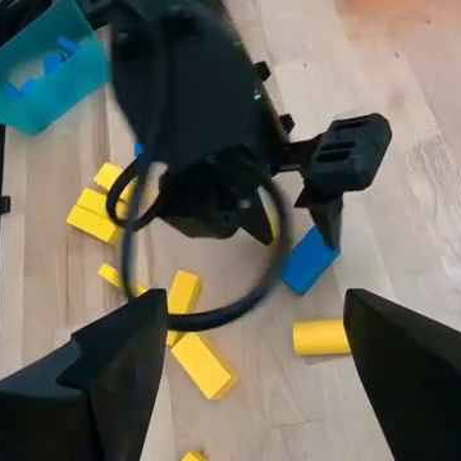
Operator: In which direction, rightward or leftward from the camera, would a sideways sweep of the short yellow block at column 185, row 290 bring it into contact with the blue block at column 313, row 256?
Robot: rightward
Operator: Would a block dropped immediately to the image-right of the blue block at column 313, row 256 crowd the space between the blue block at column 313, row 256 and the short yellow block at column 185, row 290?
Robot: no
